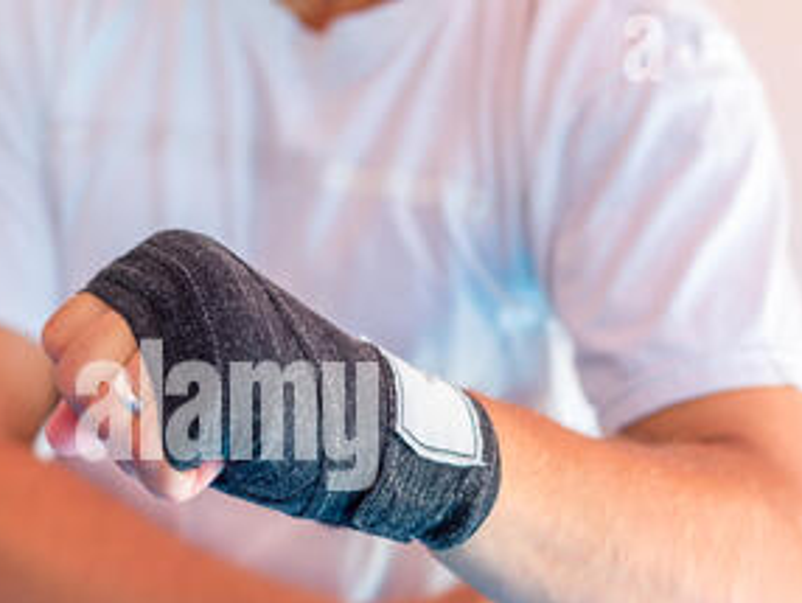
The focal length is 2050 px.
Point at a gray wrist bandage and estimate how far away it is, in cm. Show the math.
Location: (298, 399)
Endpoints: (102, 273), (483, 520)
Span in pixels = sqrt((483 - 102)^2 + (520 - 273)^2) = 454 px
True span: about 18.0 cm
Depth = focal length * true span / span in pixels = 2050 * 18.0 / 454 = 81.3 cm
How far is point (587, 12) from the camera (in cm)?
103.1
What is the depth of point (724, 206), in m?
1.001
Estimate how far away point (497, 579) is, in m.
0.886
